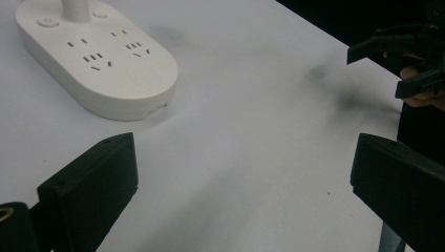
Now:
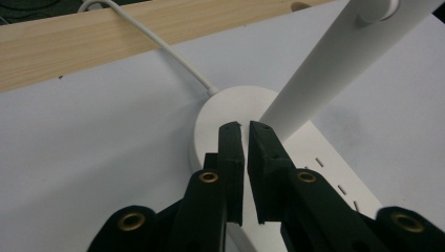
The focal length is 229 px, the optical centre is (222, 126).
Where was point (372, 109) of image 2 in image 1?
[198, 32]
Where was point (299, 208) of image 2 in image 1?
on the gripper
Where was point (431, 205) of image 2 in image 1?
[234, 78]
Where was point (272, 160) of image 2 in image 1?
on the gripper
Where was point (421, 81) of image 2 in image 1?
[243, 22]
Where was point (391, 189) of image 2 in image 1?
[204, 69]
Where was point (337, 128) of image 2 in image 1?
[165, 38]
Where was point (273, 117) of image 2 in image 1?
out of view
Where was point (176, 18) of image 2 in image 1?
out of view
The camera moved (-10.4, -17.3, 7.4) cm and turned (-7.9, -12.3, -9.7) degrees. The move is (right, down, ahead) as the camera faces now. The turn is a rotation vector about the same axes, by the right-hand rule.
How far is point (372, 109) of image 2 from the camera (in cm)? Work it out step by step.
In image 1: (198, 32)
Lens distortion: small
With the camera's turn undone = (198, 32) rotated by (7.9, 12.3, 9.7) degrees = (268, -7)
Disparity in y = -7 - 109 = -116 px
Pixels from centre = -7 - 126 = -133 px
Depth = (focal length × move down - pixels from centre × move ahead) / disparity = (229 × (-17.3) - (-133) × 7.4) / (-116) = (-3961.7 - (-984.2)) / (-116) = -2977.5 / (-116) = 25.7 cm
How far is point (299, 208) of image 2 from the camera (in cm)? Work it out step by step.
In image 1: it moves with the camera, so can't triangulate
Estimated depth ≈ 6.3 cm
